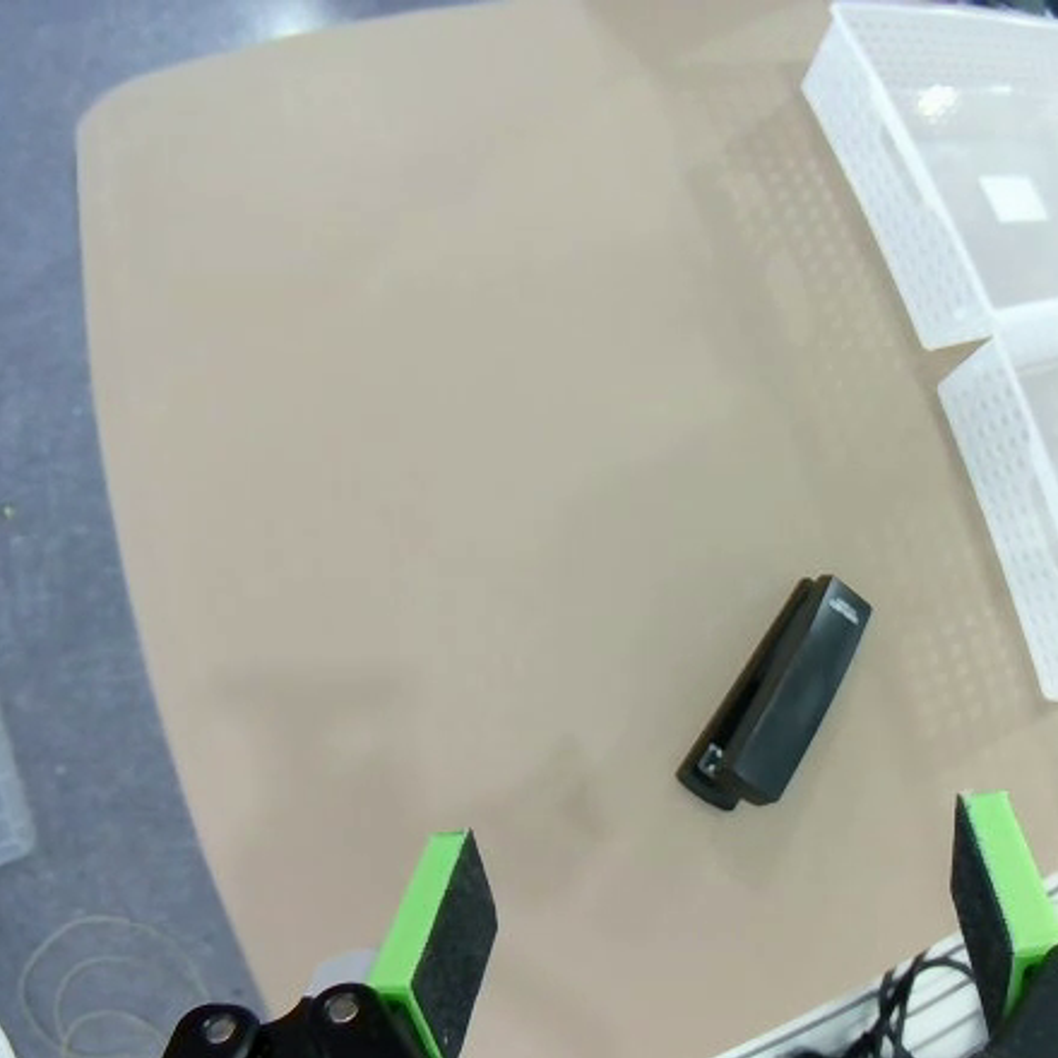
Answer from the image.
A ruler laid along the black stapler at 744,758 would read about 11.9 centimetres.
